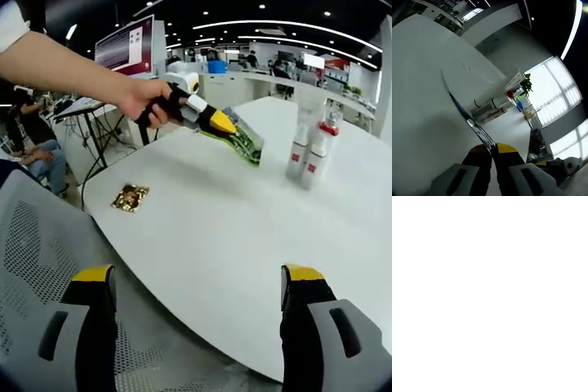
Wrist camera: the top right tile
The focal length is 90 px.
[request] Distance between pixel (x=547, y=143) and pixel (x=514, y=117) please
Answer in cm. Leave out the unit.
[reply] 232.2
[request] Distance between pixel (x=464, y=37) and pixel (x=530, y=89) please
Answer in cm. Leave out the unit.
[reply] 220.7
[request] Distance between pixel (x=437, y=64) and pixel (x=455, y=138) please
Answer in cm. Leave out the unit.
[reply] 22.4
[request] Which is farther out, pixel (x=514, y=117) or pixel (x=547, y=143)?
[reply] pixel (x=547, y=143)
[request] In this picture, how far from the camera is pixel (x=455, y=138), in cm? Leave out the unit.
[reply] 15.4
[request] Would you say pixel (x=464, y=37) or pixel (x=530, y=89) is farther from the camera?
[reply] pixel (x=464, y=37)
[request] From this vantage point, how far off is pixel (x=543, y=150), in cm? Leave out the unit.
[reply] 154.6
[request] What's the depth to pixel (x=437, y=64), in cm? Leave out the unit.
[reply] 22.5
